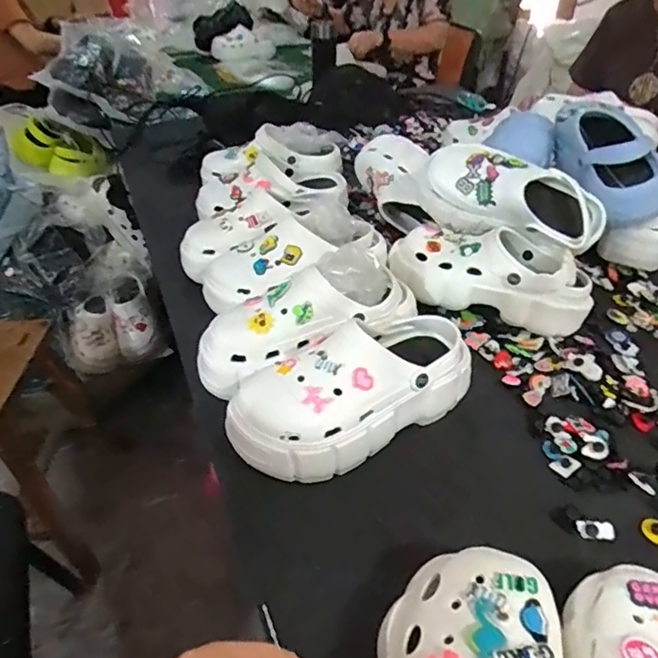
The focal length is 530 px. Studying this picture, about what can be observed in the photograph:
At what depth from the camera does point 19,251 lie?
1.36 metres

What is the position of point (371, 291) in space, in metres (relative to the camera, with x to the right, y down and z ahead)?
(0.049, -0.043, 0.604)

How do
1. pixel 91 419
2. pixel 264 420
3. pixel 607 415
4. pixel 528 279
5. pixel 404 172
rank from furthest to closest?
1. pixel 91 419
2. pixel 404 172
3. pixel 528 279
4. pixel 607 415
5. pixel 264 420

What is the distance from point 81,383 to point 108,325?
6.62 inches

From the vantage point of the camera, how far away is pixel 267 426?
19.44 inches

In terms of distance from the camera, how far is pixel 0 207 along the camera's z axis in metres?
1.43

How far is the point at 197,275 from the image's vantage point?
2.499ft

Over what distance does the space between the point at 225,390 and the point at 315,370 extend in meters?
0.12

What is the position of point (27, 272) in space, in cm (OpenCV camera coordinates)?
(-77.2, -14.4, 135.2)

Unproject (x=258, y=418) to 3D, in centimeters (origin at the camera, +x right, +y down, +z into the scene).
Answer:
(-6.7, 8.4, 49.5)

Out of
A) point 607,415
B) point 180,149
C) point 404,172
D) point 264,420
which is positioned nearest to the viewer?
point 264,420

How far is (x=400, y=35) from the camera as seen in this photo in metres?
2.01

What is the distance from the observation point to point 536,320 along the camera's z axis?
0.68 m

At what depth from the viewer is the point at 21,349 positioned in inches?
43.92

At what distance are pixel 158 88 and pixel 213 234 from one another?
105.3 centimetres

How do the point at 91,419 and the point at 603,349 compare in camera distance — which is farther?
the point at 91,419

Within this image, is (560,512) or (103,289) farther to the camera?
(103,289)

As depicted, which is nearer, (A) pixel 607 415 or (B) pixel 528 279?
(A) pixel 607 415

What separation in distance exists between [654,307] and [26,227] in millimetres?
1452

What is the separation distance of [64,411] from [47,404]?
46mm

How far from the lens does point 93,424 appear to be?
4.578 feet

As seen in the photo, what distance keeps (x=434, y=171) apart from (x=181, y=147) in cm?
65.7

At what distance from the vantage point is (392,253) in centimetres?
76.1
